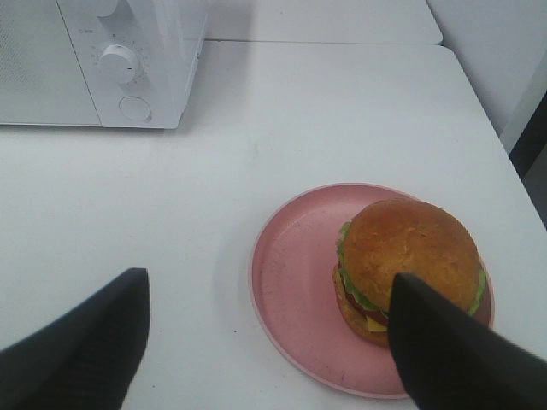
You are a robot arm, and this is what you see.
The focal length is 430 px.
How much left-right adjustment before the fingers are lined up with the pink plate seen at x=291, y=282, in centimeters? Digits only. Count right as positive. 2.1
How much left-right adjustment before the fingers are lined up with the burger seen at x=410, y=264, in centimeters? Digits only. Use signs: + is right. 9.2
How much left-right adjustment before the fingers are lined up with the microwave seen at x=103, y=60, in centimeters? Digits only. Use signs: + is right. -16.5
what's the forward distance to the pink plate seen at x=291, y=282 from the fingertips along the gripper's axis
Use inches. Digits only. 9.1
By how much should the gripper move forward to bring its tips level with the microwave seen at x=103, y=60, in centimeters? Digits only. 35.7
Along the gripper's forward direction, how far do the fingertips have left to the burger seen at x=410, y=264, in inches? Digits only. 5.6
